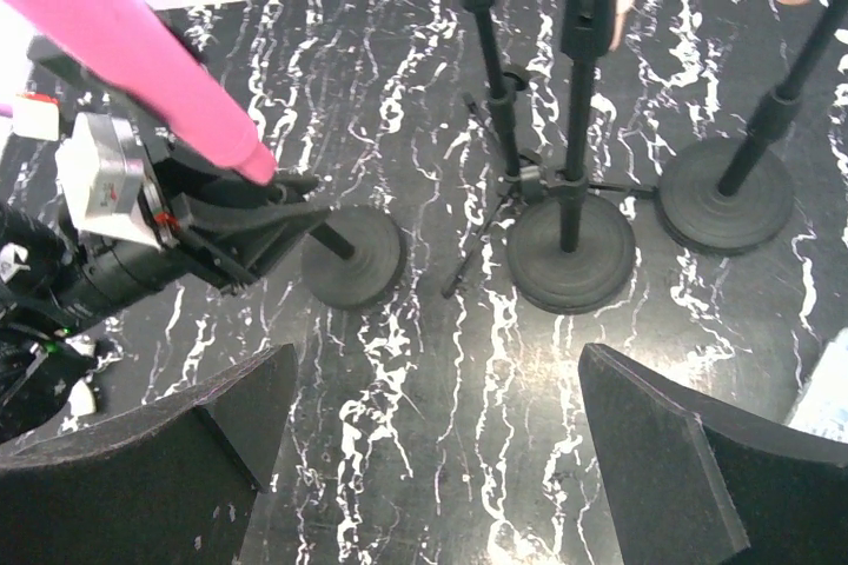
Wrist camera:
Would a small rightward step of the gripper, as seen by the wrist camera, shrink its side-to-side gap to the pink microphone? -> No.
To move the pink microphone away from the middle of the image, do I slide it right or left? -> Left.
